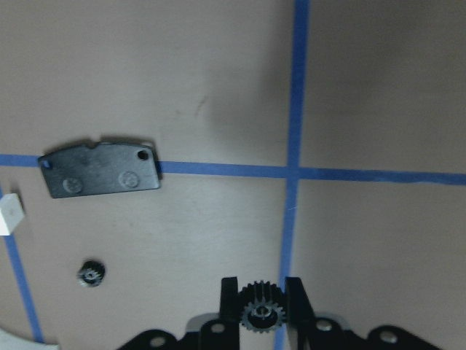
How wide should I open the fingers to get around the plate at 98,169 in mm? Roughly is fine. 39 millimetres
How far does the plate at 98,169 extend at its longest in mm? Roughly is fine. 88 millimetres
I'd like to know which is nearer the camera: the tiny gear at 92,273 or the plate at 98,169. the plate
Find the depth of the small toothed bearing gear at 261,315. I need it in mm. Roughly is fine. 150 millimetres
